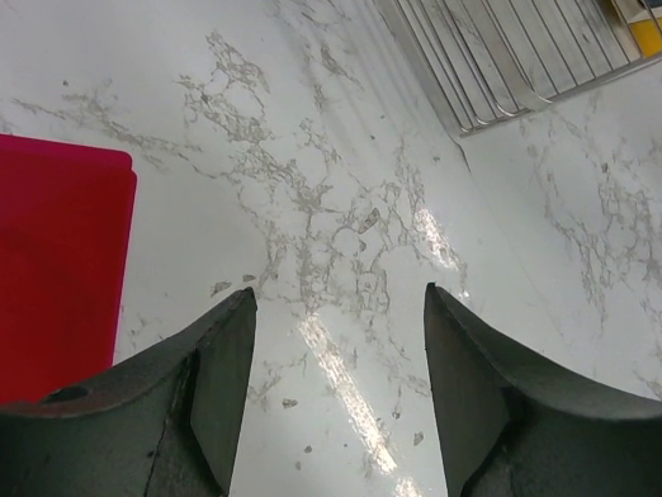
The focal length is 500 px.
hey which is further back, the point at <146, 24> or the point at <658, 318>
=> The point at <658, 318>.
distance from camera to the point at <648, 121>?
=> 545 millimetres.
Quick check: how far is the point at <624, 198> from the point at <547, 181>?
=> 105 millimetres.
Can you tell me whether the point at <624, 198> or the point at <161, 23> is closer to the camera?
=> The point at <161, 23>.
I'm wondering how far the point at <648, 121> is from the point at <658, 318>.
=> 224 millimetres.
